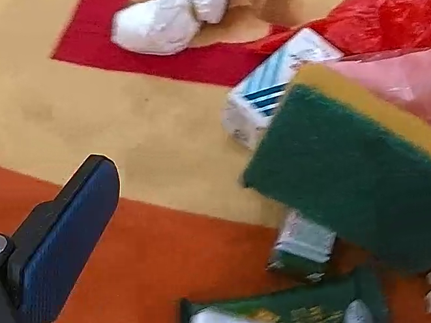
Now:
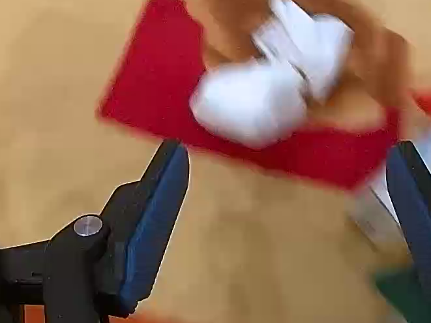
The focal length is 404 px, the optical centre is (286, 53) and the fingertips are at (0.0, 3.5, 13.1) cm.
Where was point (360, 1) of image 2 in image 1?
out of view
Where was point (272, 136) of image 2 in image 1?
[169, 49]
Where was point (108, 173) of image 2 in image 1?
[59, 94]
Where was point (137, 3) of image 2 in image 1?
out of view
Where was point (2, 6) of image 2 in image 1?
out of view
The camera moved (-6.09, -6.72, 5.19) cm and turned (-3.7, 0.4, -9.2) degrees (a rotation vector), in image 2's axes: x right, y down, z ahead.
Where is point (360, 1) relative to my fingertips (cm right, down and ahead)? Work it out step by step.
In image 1: out of view, so can't triangulate
Depth: about 26.2 cm
Right of the camera = (x - centre x) * depth / focal length = (360 - 286) * 26.2 / 404 = 4.8 cm
Down from the camera = (y - centre y) * depth / focal length = (1 - 53) * 26.2 / 404 = -3.4 cm
Offset = (right, down, depth) - fingertips = (4.8, -3.4, 26.2) - (0.0, 3.5, 13.1) = (4.8, -6.9, 13.1) cm
Between the fingers? no
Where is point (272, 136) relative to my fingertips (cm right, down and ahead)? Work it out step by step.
In image 1: (169, 49)
Lens distortion: small
Without the rotation = (169, 49) rotated by (3.7, -0.4, 9.2) degrees = (170, 4)
Shift in y = 4 - 136 = -132 px
Pixels from centre = 4 - 53 = -49 px
Depth = (focal length * move down - pixels from centre * move ahead) / shift = (404 * (-6.72) - (-49) * 5.19) / (-132) = (-2714.88 - (-254.31)) / (-132) = -2460.57 / (-132) = 18.6 cm
Right of the camera = (x - centre x) * depth / focal length = (272 - 286) * 18.6 / 404 = -0.6 cm
Down from the camera = (y - centre y) * depth / focal length = (136 - 53) * 18.6 / 404 = 3.8 cm
Offset = (right, down, depth) - fingertips = (-0.6, 3.8, 18.6) - (0.0, 3.5, 13.1) = (-0.6, 0.3, 5.5) cm
Between the fingers? no
